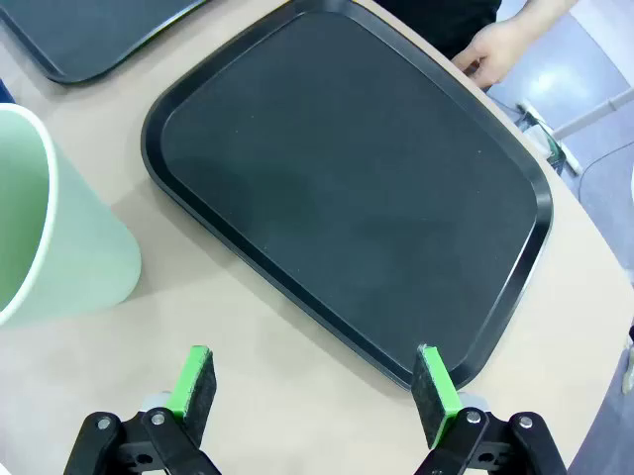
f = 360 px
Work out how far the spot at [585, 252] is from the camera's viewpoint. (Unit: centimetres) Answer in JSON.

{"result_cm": 34.5}

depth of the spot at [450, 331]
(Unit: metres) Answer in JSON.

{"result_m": 0.284}

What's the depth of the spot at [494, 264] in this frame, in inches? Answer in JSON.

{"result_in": 12.0}

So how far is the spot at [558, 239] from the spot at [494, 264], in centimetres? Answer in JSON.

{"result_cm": 10.8}

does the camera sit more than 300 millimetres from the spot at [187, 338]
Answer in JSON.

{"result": false}

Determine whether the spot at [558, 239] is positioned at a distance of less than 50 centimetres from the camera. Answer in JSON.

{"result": true}

